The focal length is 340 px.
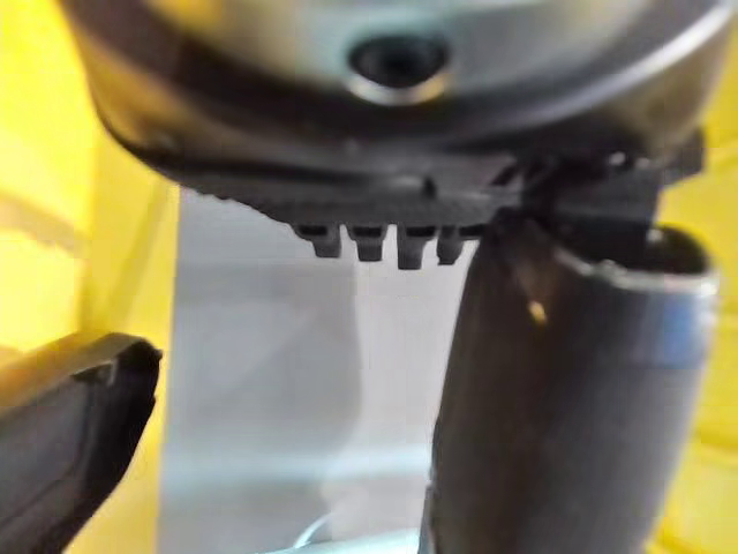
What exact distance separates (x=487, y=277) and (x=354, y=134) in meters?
0.030

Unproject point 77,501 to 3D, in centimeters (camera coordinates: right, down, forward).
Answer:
(-5.4, 3.6, 6.0)

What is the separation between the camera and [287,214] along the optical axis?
0.214 feet

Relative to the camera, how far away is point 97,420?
0.061 m

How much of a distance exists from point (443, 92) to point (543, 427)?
0.046m

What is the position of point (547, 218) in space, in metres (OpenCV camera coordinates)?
(0.023, -0.011, 0.048)

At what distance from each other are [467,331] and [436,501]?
4.2cm

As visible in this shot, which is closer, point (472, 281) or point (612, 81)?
point (612, 81)

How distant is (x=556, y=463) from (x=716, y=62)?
0.234 feet

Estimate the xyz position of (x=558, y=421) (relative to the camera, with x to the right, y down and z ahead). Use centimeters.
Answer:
(2.3, 1.7, 4.6)

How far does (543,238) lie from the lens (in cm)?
4.7

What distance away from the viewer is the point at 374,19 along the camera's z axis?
0.128 ft

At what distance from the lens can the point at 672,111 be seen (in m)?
0.045

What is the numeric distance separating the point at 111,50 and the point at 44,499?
6.6cm

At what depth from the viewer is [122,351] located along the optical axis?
0.213ft

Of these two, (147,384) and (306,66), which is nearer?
(306,66)

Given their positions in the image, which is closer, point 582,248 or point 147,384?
point 582,248

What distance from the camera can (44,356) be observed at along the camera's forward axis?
0.061m

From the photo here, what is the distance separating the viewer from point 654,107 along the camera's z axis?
4.4 centimetres

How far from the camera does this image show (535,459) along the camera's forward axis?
0.049 m
